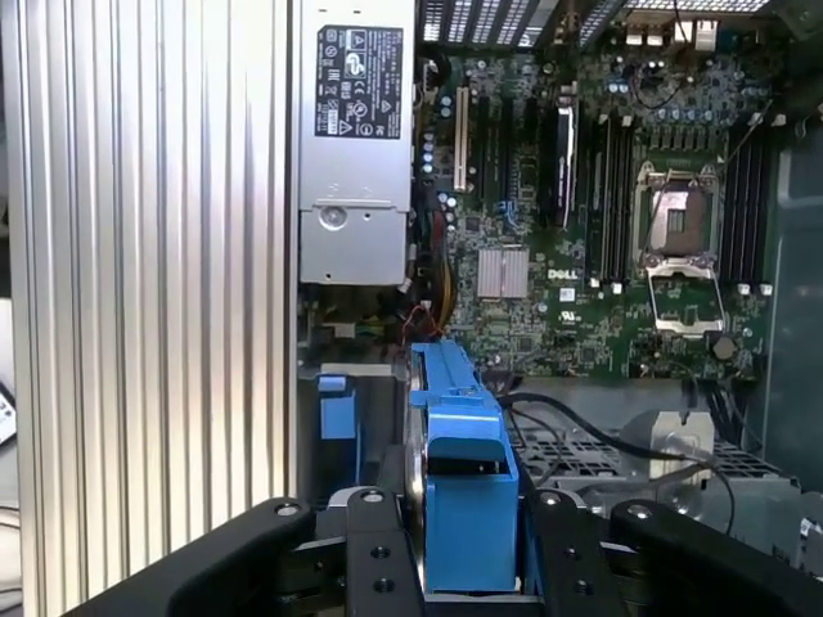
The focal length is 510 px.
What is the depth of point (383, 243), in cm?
30.2
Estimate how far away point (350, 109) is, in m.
0.295
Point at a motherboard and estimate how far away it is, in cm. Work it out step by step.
Pixel: (601, 192)
Edges: (594, 375), (601, 48)
Size in pixels = sqrt((601 - 594)^2 + (375 - 48)^2) = 327 px
Physical size: about 28.5 cm
Distance from the camera = focal length * physical size / size in pixels = 510 * 28.5 / 327 = 44.4 cm
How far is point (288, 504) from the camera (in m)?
0.108
